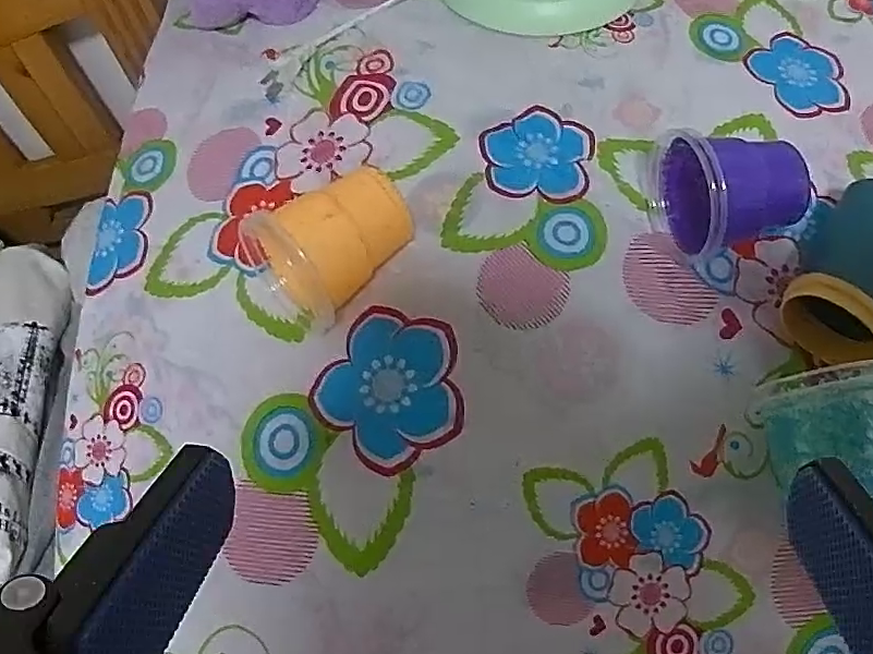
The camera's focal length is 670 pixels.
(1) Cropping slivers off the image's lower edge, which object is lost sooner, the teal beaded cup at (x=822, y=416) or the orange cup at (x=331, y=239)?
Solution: the teal beaded cup
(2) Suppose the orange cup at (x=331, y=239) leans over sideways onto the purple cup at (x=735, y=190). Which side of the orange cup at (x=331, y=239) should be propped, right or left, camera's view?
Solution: right
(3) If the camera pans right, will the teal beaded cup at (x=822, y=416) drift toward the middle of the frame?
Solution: yes
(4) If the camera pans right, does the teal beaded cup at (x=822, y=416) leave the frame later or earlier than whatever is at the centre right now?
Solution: later
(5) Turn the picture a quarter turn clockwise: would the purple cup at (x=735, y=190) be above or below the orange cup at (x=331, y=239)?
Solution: below
